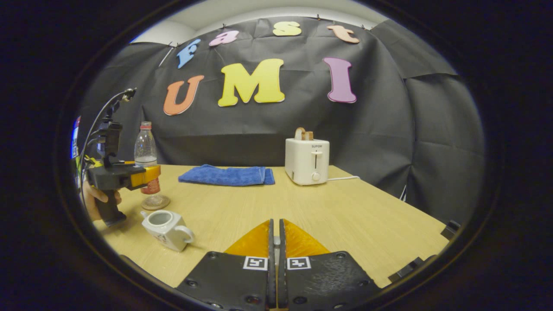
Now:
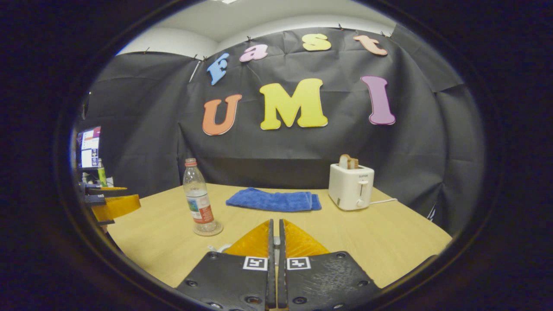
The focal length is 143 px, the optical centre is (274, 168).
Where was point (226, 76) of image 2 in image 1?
[193, 59]
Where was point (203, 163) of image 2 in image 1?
[161, 143]
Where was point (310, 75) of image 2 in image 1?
[273, 56]
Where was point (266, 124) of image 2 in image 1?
[223, 101]
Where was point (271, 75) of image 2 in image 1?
[234, 57]
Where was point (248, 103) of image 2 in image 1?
[209, 83]
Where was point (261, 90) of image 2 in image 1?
[222, 69]
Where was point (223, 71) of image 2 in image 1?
[191, 55]
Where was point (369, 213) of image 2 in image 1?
[327, 186]
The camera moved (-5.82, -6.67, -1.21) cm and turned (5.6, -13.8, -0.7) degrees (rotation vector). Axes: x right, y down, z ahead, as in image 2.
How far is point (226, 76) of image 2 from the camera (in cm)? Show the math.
Match in image 1: (193, 59)
Lens distortion: too large to triangulate
Depth by eye ≈ 83.6 cm
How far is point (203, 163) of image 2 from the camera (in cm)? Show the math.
Match in image 1: (161, 143)
Lens distortion: too large to triangulate
Depth by eye ≈ 95.1 cm
